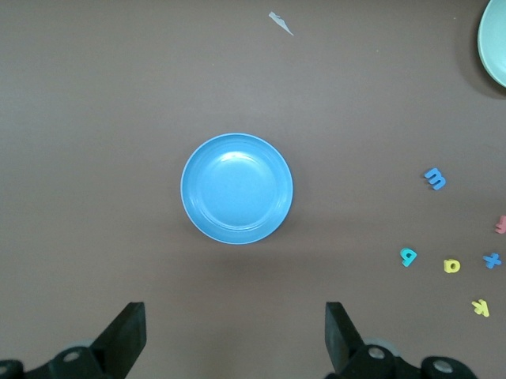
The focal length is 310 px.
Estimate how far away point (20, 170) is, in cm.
57.1
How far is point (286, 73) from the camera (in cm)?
53.6
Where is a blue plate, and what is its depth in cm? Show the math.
Pixel: (236, 179)
Endpoints: (181, 188), (292, 188)
Size in pixels = 292 − 181 = 111 px
True size ≈ 19.6 cm
Distance from the camera = focal length × true size ÷ size in pixels = 310 × 19.6 ÷ 111 = 54.7 cm
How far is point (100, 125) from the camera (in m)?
0.56
